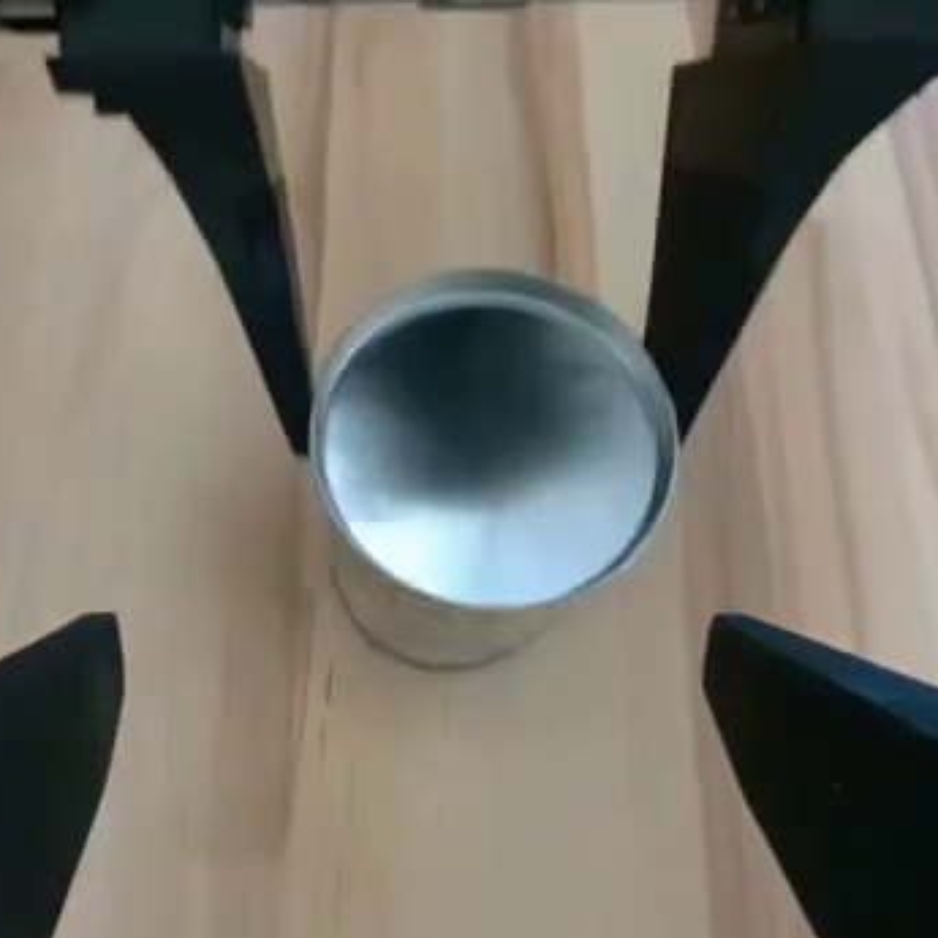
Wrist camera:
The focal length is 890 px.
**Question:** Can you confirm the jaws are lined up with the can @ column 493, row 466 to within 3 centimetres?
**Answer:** Yes

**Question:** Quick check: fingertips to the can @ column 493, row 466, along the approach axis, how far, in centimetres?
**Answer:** Approx. 5.9 centimetres.

